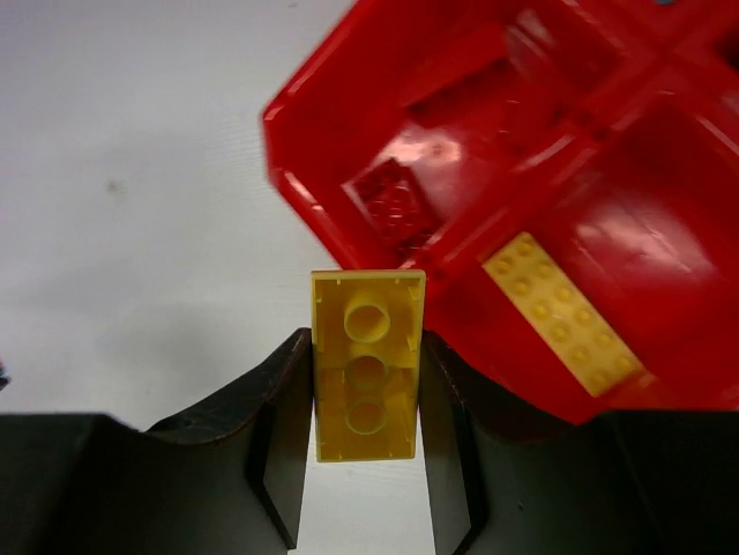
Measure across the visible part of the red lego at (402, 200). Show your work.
Real size: about 3.8 cm
Endpoints: (372, 223), (421, 187)
Size in the image = sqrt((421 - 372)^2 + (223 - 187)^2) = 61 px
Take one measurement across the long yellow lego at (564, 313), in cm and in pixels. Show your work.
Real size: about 3.2 cm
Endpoints: (539, 336), (585, 296)
Size in the image = sqrt((585 - 539)^2 + (336 - 296)^2) = 61 px
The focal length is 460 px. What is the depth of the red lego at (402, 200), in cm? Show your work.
Depth = focal length * real size / size in the image = 460 * 3.8 / 61 = 28.7 cm
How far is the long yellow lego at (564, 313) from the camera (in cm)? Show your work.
Depth = focal length * real size / size in the image = 460 * 3.2 / 61 = 24.1 cm
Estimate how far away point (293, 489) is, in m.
0.105
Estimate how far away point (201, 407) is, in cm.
8.4
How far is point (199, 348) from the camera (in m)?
0.365
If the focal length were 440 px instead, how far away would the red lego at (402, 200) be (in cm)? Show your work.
Depth = focal length * real size / size in the image = 440 * 3.8 / 61 = 27.4 cm
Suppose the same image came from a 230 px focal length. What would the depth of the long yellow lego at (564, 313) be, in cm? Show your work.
Depth = focal length * real size / size in the image = 230 * 3.2 / 61 = 12.1 cm
